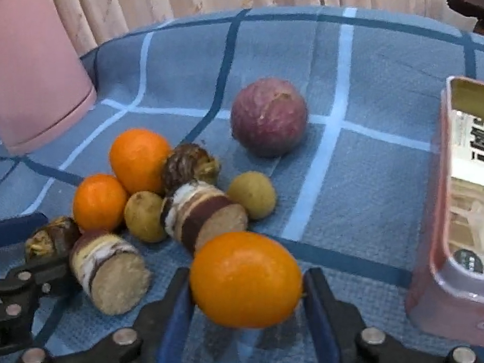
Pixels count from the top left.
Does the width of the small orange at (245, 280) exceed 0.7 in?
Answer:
yes
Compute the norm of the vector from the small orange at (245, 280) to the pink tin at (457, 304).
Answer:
3 in
